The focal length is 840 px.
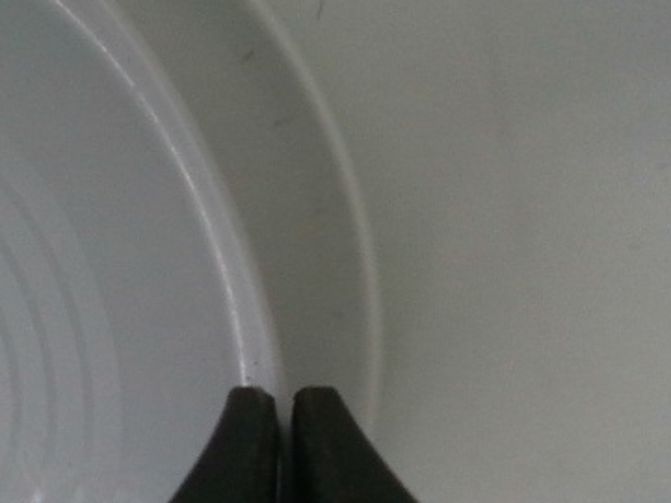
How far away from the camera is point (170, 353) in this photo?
14.6cm

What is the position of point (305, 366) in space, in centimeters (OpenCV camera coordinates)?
(-0.7, 2.6, 19.1)

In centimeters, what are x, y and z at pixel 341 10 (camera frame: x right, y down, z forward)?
(0.1, -5.1, 17.9)

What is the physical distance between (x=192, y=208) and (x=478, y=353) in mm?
70

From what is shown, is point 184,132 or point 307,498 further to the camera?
point 184,132

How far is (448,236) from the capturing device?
179 mm

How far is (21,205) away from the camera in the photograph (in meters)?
0.145

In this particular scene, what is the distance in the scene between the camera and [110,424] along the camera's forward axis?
149 mm

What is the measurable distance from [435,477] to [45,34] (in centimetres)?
12.0

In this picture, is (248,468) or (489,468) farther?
(489,468)

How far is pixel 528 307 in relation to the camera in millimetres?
176

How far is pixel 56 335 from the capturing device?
0.148 meters

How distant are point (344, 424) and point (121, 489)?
63mm

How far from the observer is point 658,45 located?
0.548 feet

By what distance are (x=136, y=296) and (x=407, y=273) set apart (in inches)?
2.46

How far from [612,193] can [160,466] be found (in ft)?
0.329

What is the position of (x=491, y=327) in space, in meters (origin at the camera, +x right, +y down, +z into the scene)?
(0.032, 0.016, 0.179)

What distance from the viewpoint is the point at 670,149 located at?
168 mm

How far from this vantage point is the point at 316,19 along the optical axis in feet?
0.591

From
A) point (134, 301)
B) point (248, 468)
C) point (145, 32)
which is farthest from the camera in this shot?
point (145, 32)

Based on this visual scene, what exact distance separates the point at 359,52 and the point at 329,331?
0.061 metres

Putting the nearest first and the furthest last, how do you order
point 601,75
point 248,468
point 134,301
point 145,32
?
point 248,468 < point 134,301 < point 601,75 < point 145,32

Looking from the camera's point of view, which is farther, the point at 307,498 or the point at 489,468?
the point at 489,468
